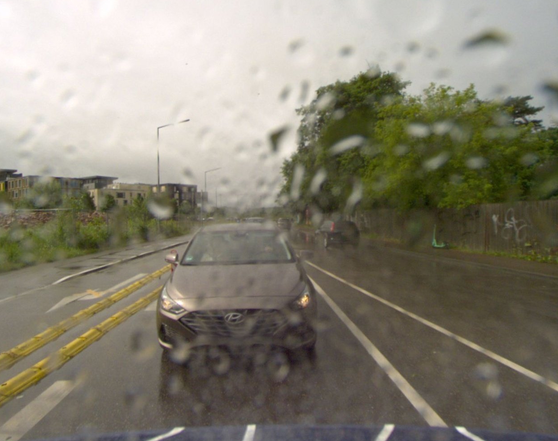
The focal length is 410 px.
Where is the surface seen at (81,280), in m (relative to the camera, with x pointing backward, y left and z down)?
(-11.08, 5.57, 1.68)

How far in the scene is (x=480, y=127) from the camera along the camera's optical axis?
22.2m

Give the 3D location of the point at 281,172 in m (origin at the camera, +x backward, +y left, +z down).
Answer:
(-70.35, -0.02, -8.28)

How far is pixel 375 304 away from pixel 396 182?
493 inches

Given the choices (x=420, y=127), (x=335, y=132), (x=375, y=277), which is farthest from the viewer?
(x=335, y=132)

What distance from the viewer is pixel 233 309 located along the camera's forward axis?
162 inches

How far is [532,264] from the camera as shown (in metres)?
14.2

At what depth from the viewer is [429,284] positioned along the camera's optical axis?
10520 mm

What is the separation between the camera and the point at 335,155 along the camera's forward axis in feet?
98.8

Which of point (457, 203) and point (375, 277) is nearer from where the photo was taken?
point (375, 277)

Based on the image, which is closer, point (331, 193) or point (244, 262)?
point (244, 262)

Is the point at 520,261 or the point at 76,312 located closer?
the point at 76,312

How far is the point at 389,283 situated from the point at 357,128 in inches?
712

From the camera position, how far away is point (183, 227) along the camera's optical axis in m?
40.0

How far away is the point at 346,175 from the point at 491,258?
46.5 ft

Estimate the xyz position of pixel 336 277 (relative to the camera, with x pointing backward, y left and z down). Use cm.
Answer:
(-1154, -155, 160)

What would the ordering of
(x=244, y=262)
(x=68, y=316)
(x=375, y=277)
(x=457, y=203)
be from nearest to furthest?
(x=244, y=262)
(x=68, y=316)
(x=375, y=277)
(x=457, y=203)

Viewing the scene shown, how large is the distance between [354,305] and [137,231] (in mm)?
21138

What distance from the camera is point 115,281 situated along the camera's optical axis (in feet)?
35.3

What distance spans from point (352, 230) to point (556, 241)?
822 centimetres

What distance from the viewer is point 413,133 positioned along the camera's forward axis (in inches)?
791

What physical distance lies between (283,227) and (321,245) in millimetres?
25344

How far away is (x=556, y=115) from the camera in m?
62.3
